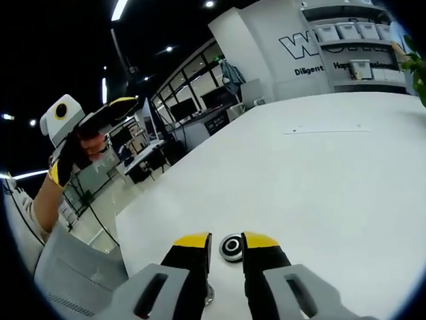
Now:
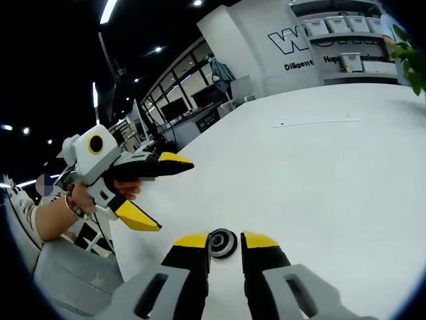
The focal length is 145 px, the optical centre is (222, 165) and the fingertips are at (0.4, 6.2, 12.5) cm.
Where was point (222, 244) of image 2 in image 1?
[237, 249]
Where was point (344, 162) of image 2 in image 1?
[352, 172]
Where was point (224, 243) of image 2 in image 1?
[239, 248]
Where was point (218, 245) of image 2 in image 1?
[233, 249]
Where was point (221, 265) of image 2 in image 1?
[234, 269]
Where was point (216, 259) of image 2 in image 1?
[229, 263]
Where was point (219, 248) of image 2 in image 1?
[233, 252]
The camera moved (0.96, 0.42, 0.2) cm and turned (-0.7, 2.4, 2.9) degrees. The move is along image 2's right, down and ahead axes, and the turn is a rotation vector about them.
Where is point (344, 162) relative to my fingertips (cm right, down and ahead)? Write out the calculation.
Match in image 1: (352, 172)
Lens distortion: too large to triangulate
Estimated depth: about 18.5 cm
Right of the camera: about 21.2 cm
Down from the camera: about -0.4 cm
From the fingertips = (right, down, depth) - fingertips = (21.2, -0.4, 18.5) - (0.4, 6.2, 12.5) = (20.8, -6.6, 6.0) cm
Would closing now pinch that exact spot? no
